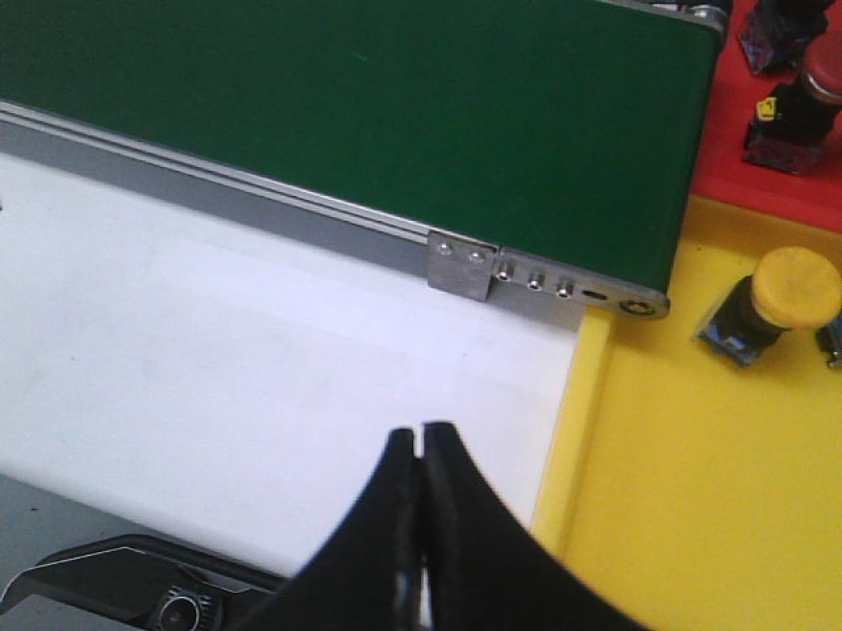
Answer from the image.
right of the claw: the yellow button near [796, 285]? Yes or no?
Yes
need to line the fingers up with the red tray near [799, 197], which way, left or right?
Right
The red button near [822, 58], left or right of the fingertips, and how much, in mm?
195 millimeters right
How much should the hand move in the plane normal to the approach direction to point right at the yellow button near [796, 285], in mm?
160 millimeters right; 22 millimeters down
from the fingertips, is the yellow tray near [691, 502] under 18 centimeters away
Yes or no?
No
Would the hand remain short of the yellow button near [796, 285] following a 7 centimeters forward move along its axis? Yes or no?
Yes
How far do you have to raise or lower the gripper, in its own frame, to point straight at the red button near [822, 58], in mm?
70 millimeters up
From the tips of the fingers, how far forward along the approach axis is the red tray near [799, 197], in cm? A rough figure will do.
28 centimeters
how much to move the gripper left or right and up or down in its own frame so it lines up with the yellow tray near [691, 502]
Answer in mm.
132 millimeters right; 136 millimeters down
